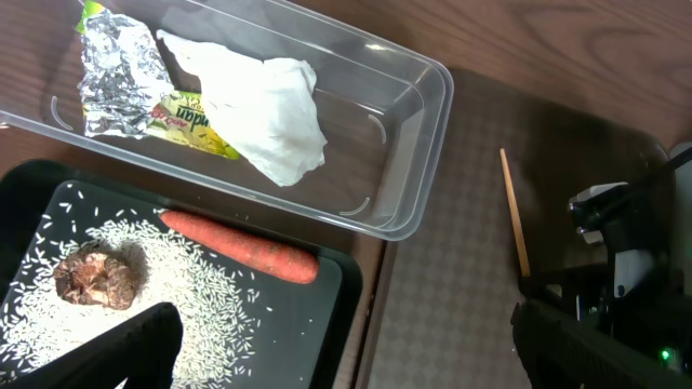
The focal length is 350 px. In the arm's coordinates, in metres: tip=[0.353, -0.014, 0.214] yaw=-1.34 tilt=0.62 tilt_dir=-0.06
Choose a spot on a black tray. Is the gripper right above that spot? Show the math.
Black tray: pixel (308, 320)
Going straight down, the gripper lands at: (299, 267)
Offset right in the image ≈ 0.010 m
Offset up in the image ≈ -0.048 m
Image right, in the arm's axes = (cos(yaw), sin(yaw)) = (cos(-1.34), sin(-1.34)) = (0.229, -0.973)
Image up, in the arm's axes = (-sin(yaw), cos(yaw)) = (0.973, 0.229)
Move = offset right * image right + offset up * image up = 0.010 * (0.229, -0.973) + (-0.048) * (0.973, 0.229) = (-0.044, -0.021) m
Target = tip + move = (0.353, -0.014) + (-0.044, -0.021) = (0.309, -0.035) m
Length of the move = sqrt((-0.044)^2 + (-0.021)^2) = 0.049 m
Lined up (within 0.02 m)? 0.049 >= 0.02, so no
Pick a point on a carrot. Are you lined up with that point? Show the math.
Carrot: pixel (275, 258)
Going straight down, the gripper lands at: (299, 267)
Offset right in the image ≈ -0.020 m
Offset up in the image ≈ 0.007 m
Image right, in the arm's axes = (cos(yaw), sin(yaw)) = (cos(-1.34), sin(-1.34)) = (0.229, -0.973)
Image up, in the arm's axes = (-sin(yaw), cos(yaw)) = (0.973, 0.229)
Move = offset right * image right + offset up * image up = -0.020 * (0.229, -0.973) + 0.007 * (0.973, 0.229) = (0.002, 0.021) m
Target = tip + move = (0.353, -0.014) + (0.002, 0.021) = (0.355, 0.007) m
Length of the move = sqrt(0.002^2 + 0.021^2) = 0.021 m
Lined up (within 0.02 m)? 0.021 >= 0.02, so no
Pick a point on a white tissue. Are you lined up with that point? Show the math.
White tissue: pixel (261, 111)
Going straight down, the gripper lands at: (299, 267)
Offset right in the image ≈ -0.036 m
Offset up in the image ≈ 0.127 m
Image right, in the arm's axes = (cos(yaw), sin(yaw)) = (cos(-1.34), sin(-1.34)) = (0.229, -0.973)
Image up, in the arm's axes = (-sin(yaw), cos(yaw)) = (0.973, 0.229)
Move = offset right * image right + offset up * image up = -0.036 * (0.229, -0.973) + 0.127 * (0.973, 0.229) = (0.115, 0.064) m
Target = tip + move = (0.353, -0.014) + (0.115, 0.064) = (0.468, 0.050) m
Length of the move = sqrt(0.115^2 + 0.064^2) = 0.132 m
Lined up (within 0.02 m)? 0.132 >= 0.02, so no
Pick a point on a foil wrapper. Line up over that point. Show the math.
Foil wrapper: pixel (125, 84)
Going straight down, the gripper lands at: (299, 267)
Offset right in the image ≈ -0.144 m
Offset up in the image ≈ 0.145 m
Image right, in the arm's axes = (cos(yaw), sin(yaw)) = (cos(-1.34), sin(-1.34)) = (0.229, -0.973)
Image up, in the arm's axes = (-sin(yaw), cos(yaw)) = (0.973, 0.229)
Move = offset right * image right + offset up * image up = -0.144 * (0.229, -0.973) + 0.145 * (0.973, 0.229) = (0.108, 0.173) m
Target = tip + move = (0.353, -0.014) + (0.108, 0.173) = (0.461, 0.159) m
Length of the move = sqrt(0.108^2 + 0.173^2) = 0.204 m
Lined up before the move (within 0.02 m)? 0.204 >= 0.02, so no
